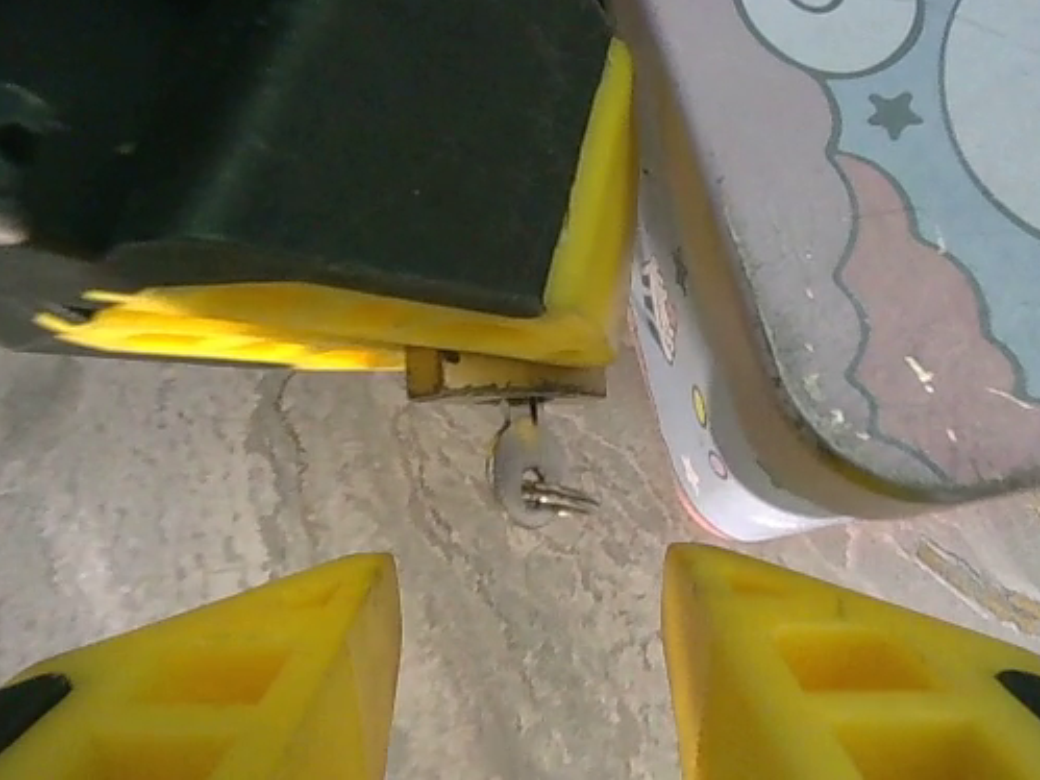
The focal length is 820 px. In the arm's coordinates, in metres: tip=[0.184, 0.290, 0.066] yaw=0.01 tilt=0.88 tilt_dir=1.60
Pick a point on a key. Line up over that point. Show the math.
Key: at (532, 478)
Spot straight below the gripper: (538, 611)
Gap right in the image ≈ -0.001 m
Gap up in the image ≈ 0.022 m
Image right, in the arm's axes = (cos(yaw), sin(yaw)) = (cos(0.01), sin(0.01)) = (1.000, 0.010)
Image up, in the arm's axes = (-sin(yaw), cos(yaw)) = (-0.010, 1.000)
Move = gap right * image right + gap up * image up = -0.001 * (1.000, 0.010) + 0.022 * (-0.010, 1.000) = (-0.001, 0.022) m
New position = tip + move = (0.184, 0.290) + (-0.001, 0.022) = (0.183, 0.312) m
Distance to move = sqrt((-0.001)^2 + 0.022^2) = 0.022 m
Lined up to begin with (within 0.02 m)? 0.022 >= 0.02, so no
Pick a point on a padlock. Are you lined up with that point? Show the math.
Padlock: at (505, 378)
Spot straight below the gripper: (538, 611)
Gap right in the image ≈ -0.004 m
Gap up in the image ≈ 0.027 m
Image right, in the arm's axes = (cos(yaw), sin(yaw)) = (cos(0.01), sin(0.01)) = (1.000, 0.010)
Image up, in the arm's axes = (-sin(yaw), cos(yaw)) = (-0.010, 1.000)
Move = gap right * image right + gap up * image up = -0.004 * (1.000, 0.010) + 0.027 * (-0.010, 1.000) = (-0.004, 0.027) m
New position = tip + move = (0.184, 0.290) + (-0.004, 0.027) = (0.180, 0.317) m
Distance to move = sqrt((-0.004)^2 + 0.027^2) = 0.027 m
Lined up (within 0.02 m)? 0.027 >= 0.02, so no
